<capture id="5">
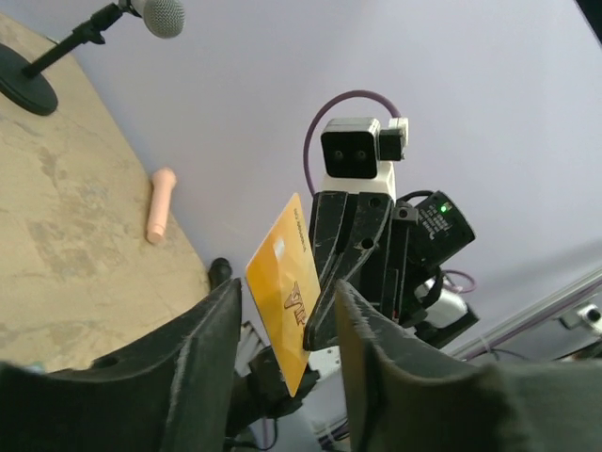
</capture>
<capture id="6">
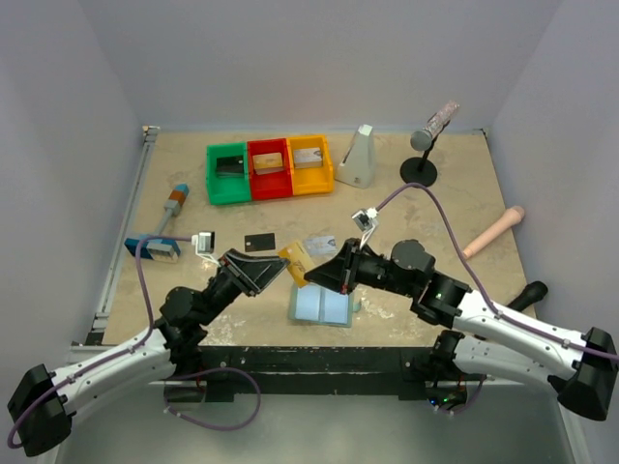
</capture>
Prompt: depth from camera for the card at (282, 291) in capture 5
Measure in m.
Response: 0.156

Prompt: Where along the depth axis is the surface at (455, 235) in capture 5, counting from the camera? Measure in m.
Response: 0.317

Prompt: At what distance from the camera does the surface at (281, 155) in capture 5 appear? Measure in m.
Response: 0.783

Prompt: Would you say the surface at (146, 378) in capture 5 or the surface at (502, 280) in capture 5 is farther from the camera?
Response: surface at (502, 280) in capture 5

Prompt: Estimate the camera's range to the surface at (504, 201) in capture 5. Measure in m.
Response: 0.748

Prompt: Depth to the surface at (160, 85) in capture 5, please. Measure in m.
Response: 0.788

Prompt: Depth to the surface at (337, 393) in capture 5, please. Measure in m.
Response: 0.816

